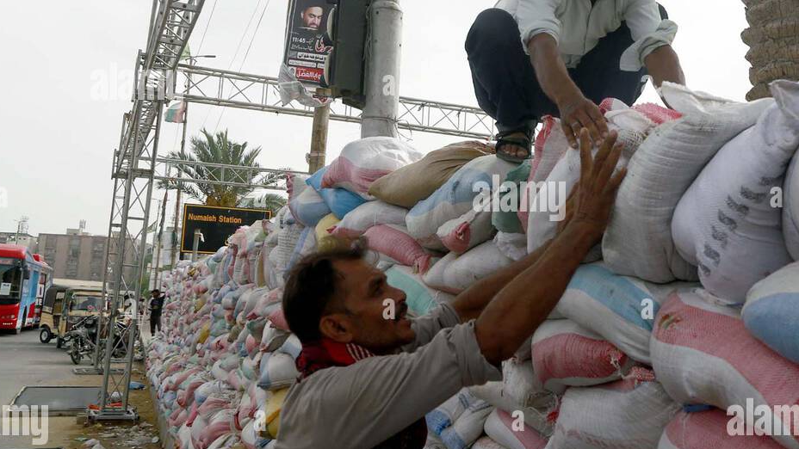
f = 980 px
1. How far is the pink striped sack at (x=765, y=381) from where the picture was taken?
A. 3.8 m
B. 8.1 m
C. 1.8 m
C. 1.8 m
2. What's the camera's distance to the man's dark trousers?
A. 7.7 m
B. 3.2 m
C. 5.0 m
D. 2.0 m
B. 3.2 m
